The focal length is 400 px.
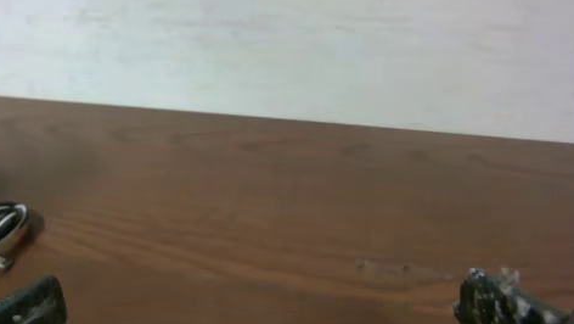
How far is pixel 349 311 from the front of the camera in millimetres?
303

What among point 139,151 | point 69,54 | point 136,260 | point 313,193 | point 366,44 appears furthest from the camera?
point 69,54

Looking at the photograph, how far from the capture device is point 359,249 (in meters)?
0.364

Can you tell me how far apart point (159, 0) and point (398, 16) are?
32.7 cm

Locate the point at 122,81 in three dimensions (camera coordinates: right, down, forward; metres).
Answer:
(-0.267, -0.131, 0.623)

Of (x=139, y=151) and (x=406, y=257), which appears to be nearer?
(x=406, y=257)

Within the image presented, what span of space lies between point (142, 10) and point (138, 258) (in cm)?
38.9

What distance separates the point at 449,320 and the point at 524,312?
0.254 meters

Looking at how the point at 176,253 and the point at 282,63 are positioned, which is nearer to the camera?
the point at 176,253

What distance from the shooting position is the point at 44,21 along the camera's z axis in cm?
59.4

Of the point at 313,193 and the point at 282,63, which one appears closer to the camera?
the point at 313,193

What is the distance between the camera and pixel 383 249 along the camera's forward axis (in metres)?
0.366

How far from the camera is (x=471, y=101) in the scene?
0.559 m

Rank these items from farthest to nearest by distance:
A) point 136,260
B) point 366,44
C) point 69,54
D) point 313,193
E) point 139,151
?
point 69,54 > point 366,44 > point 139,151 > point 313,193 > point 136,260

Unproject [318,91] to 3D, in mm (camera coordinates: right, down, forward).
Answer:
(44, -102, 585)

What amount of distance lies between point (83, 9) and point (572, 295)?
678mm

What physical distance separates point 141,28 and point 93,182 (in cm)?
26.1

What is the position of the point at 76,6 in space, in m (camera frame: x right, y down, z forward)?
(-0.320, -0.235, 0.577)

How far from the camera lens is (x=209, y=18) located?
0.557m

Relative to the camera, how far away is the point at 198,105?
62.3 centimetres

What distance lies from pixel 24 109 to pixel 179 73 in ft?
0.895

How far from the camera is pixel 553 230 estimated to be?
40.0 centimetres

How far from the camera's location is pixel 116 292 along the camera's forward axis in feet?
1.001
